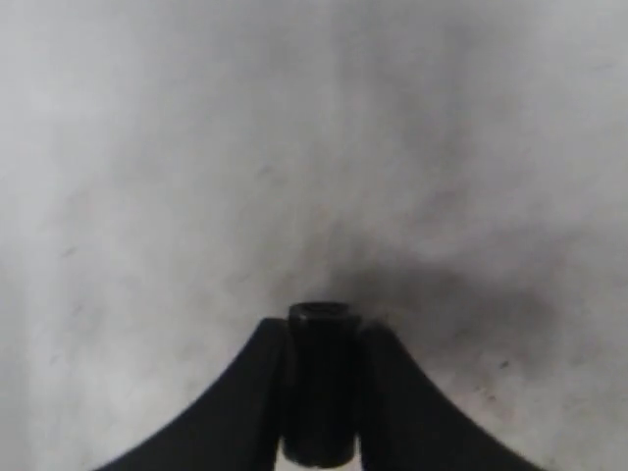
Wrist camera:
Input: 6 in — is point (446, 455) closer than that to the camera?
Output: yes
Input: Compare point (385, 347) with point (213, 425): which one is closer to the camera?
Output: point (213, 425)
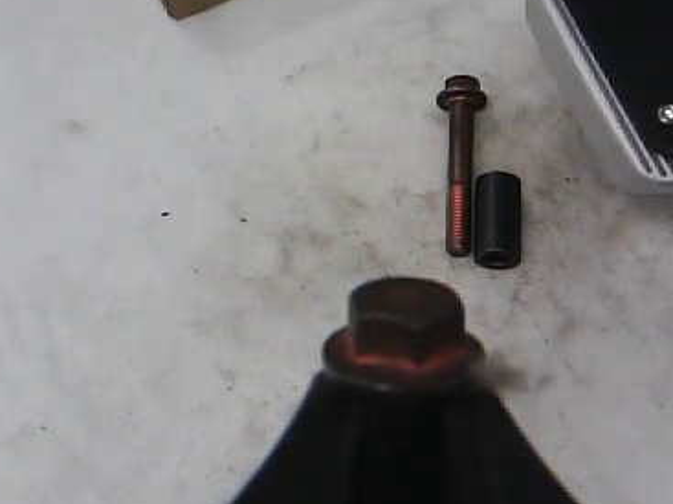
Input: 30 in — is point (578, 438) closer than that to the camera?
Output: yes
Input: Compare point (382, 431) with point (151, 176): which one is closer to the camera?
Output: point (382, 431)
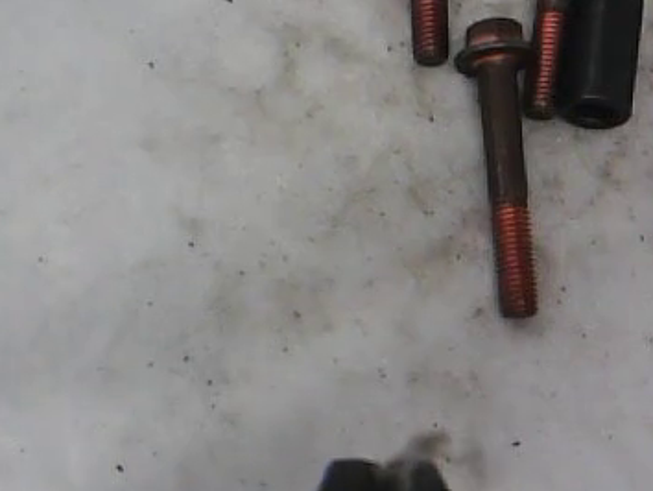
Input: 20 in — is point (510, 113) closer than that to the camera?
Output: yes
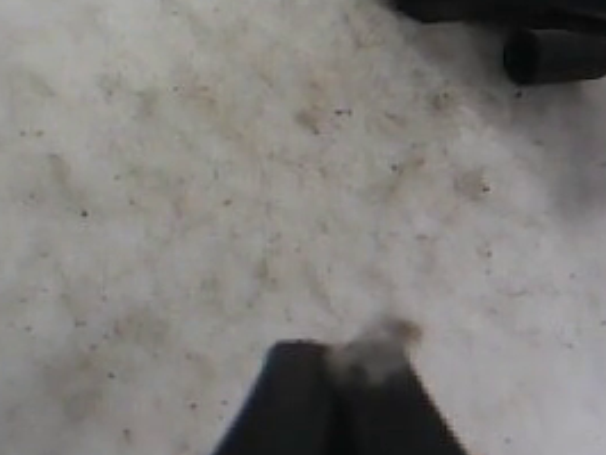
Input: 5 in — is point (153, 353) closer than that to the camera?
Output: no
